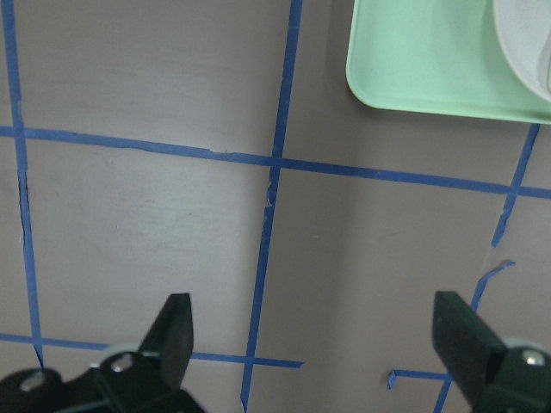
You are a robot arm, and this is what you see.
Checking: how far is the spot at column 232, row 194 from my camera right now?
40 centimetres

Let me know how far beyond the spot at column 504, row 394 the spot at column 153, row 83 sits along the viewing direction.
28 centimetres

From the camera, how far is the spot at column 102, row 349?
45 centimetres

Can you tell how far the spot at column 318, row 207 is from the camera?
40 centimetres

